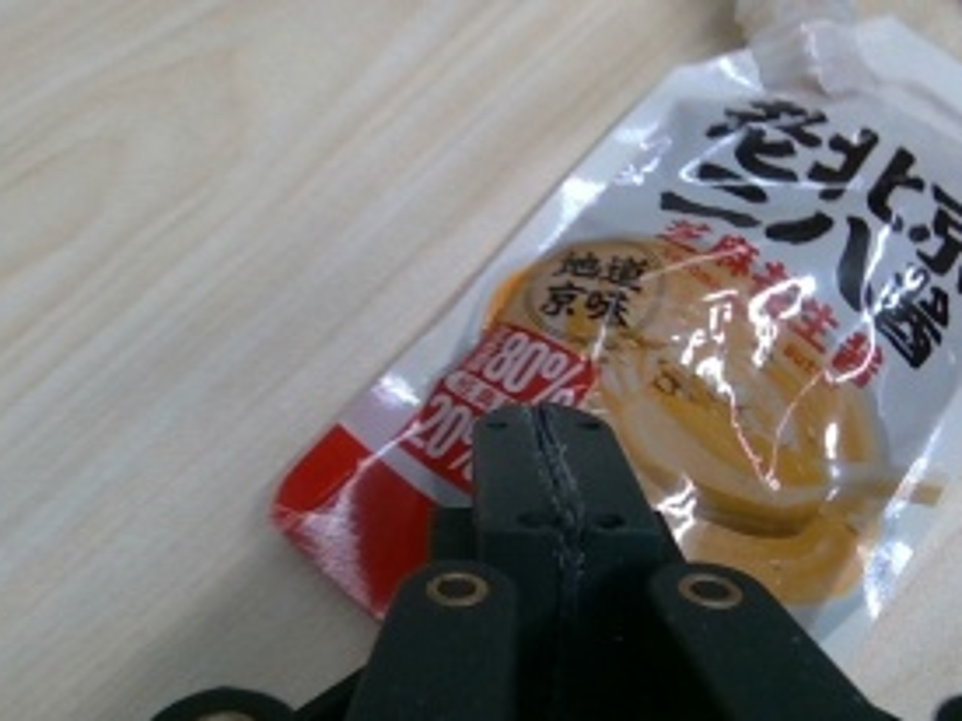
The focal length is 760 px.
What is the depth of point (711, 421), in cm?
12.6
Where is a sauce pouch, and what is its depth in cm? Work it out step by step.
Pixel: (785, 281)
Endpoints: (541, 210), (915, 543)
Size in pixels = sqrt((915 - 541)**2 + (543 - 210)**2) = 501 px
Real size ~ 9.5 cm
Distance from the camera = focal length * real size / size in pixels = 760 * 9.5 / 501 = 14.4 cm
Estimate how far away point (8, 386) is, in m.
0.14
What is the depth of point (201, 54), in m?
0.16
